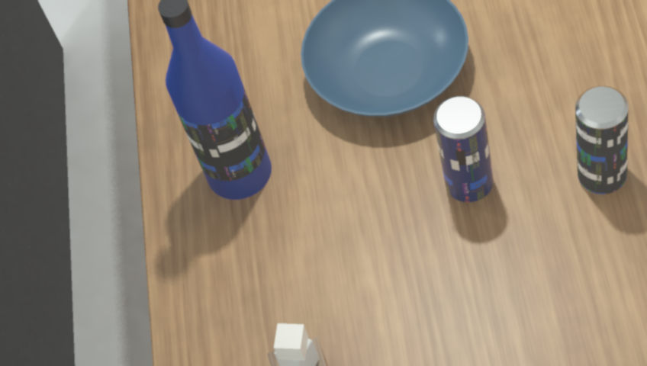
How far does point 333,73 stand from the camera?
1.687 m

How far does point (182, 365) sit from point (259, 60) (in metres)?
0.403

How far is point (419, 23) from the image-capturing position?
170.3cm

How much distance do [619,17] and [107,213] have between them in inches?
40.63

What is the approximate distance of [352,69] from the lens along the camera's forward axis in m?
1.695

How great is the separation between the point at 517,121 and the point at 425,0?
190 mm

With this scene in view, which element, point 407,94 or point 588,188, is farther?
point 407,94

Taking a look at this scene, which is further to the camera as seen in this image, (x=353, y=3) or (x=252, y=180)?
(x=353, y=3)

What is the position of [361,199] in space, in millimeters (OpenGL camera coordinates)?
(42, -18, -1602)

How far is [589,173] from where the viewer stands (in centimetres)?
152.3

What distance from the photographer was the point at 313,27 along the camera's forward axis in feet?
5.540

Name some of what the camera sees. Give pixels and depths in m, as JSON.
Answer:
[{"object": "bowl", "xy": [384, 53], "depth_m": 1.700}, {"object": "block", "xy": [291, 341], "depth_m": 1.382}]

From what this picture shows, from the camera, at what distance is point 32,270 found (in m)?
2.121

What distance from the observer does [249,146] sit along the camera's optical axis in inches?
61.57

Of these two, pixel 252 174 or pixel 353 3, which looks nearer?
pixel 252 174

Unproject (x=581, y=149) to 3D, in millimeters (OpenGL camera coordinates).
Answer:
(268, 35, -1499)

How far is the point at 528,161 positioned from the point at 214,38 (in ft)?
1.398

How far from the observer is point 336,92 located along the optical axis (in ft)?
5.464
